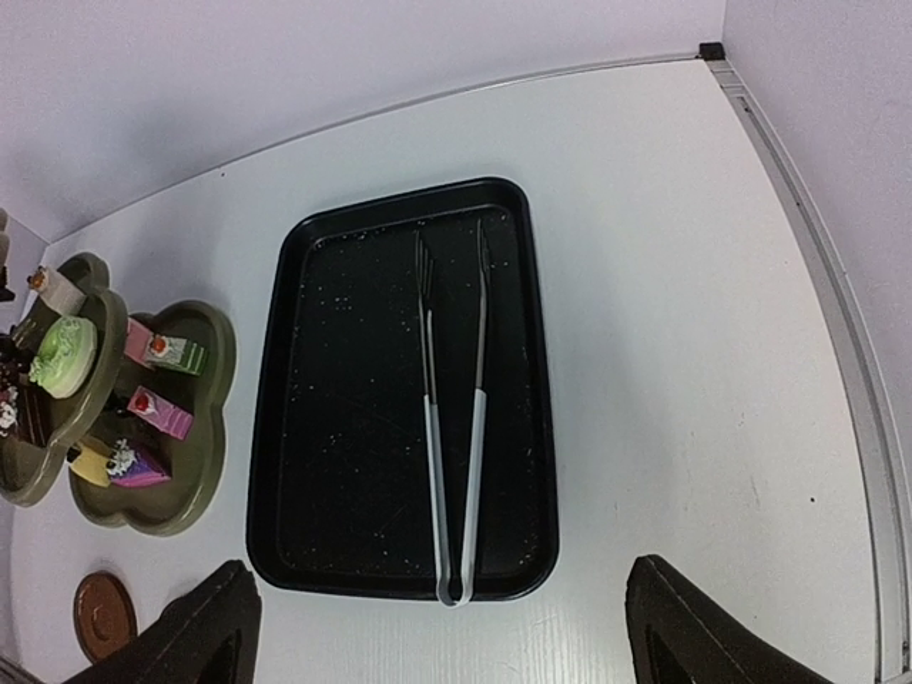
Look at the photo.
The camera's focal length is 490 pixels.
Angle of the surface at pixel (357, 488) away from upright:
89°
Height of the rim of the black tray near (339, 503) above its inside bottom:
22 millimetres
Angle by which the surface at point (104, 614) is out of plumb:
88°
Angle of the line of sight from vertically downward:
28°
